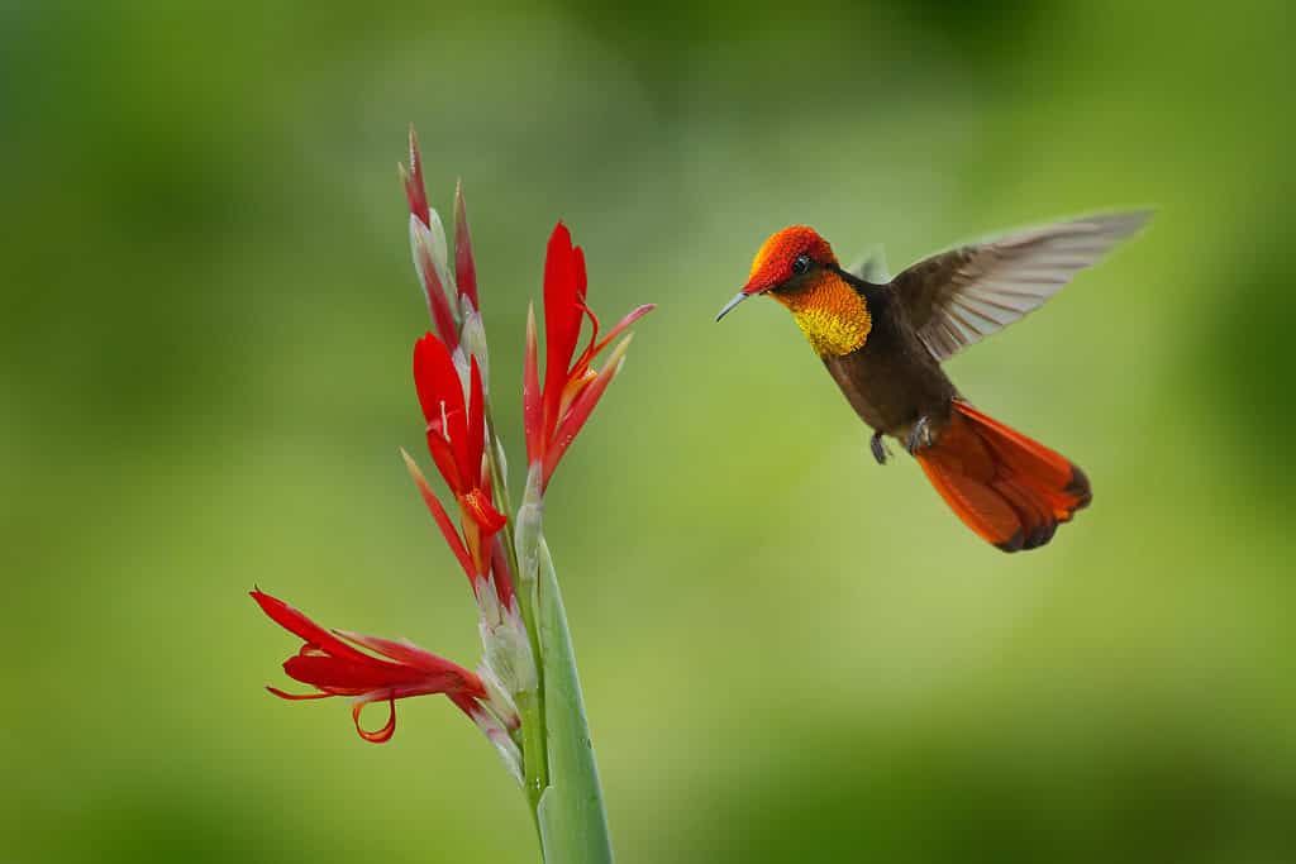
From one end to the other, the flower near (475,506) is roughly 5.9 centimetres.
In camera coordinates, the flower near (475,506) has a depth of 32.3 centimetres.
